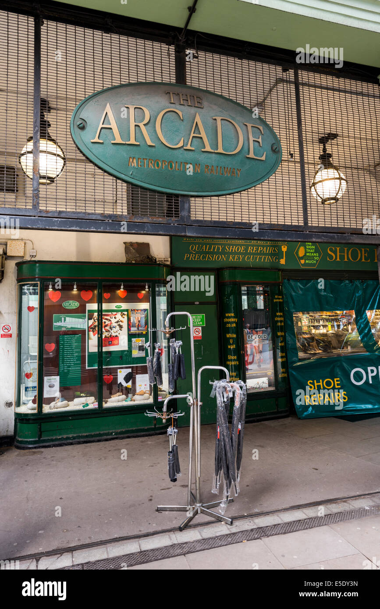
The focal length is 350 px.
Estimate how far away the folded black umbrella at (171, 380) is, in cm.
395.5
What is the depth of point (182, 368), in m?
3.904
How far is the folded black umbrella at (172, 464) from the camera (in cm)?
343.4
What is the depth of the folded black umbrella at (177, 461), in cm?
349.4
